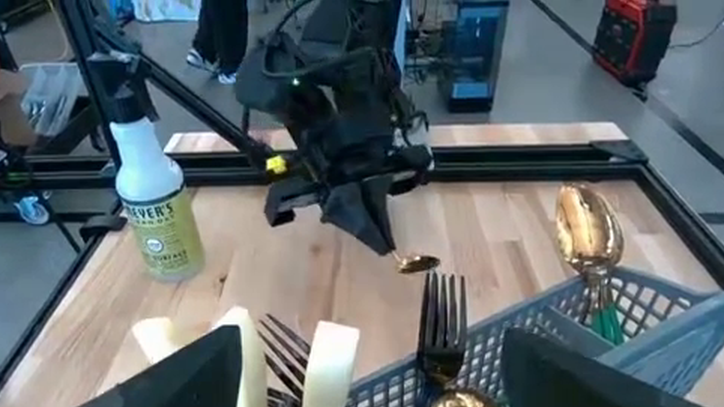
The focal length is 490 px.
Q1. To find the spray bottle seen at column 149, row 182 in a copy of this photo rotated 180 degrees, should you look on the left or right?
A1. right

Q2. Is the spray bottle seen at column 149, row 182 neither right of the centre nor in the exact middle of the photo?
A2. yes

